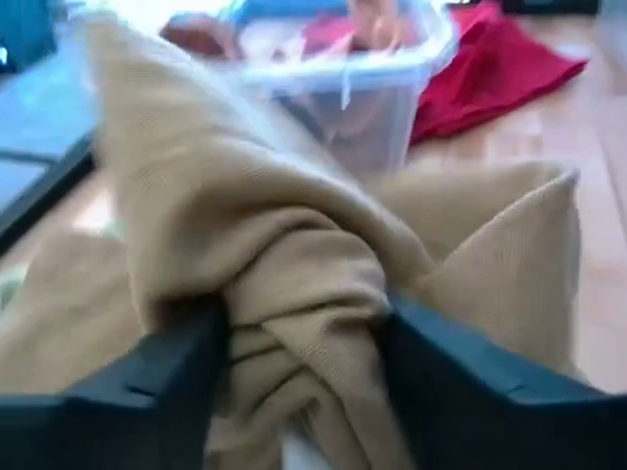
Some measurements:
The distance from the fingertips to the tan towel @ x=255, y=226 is 2.8 cm.
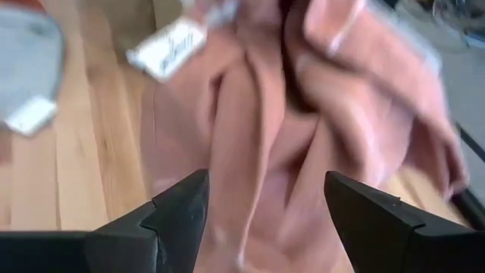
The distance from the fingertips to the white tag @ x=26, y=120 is 33.8 cm.
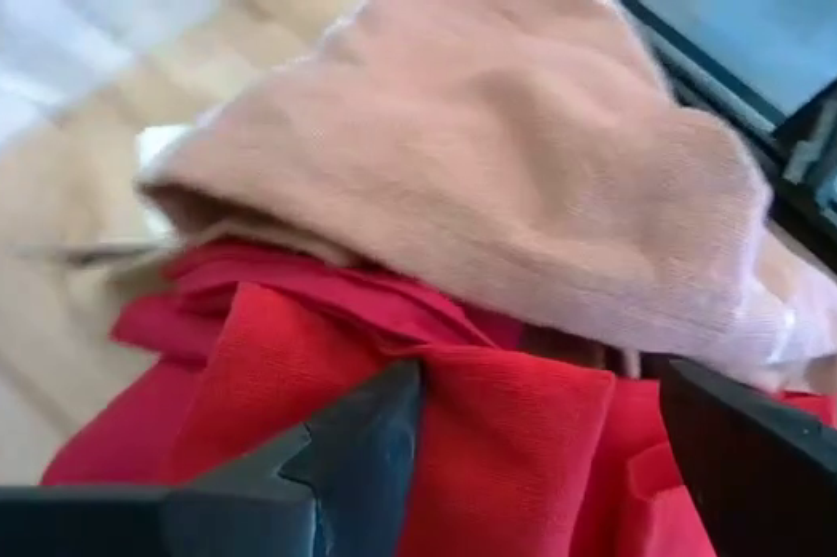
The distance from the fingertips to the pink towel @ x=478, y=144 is 6.5 cm.
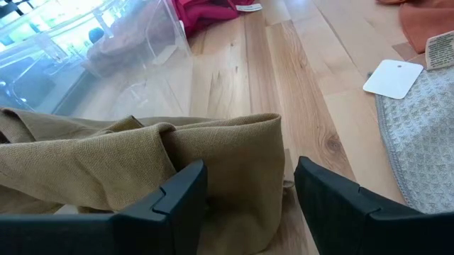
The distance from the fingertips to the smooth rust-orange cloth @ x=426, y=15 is 28.7 cm.
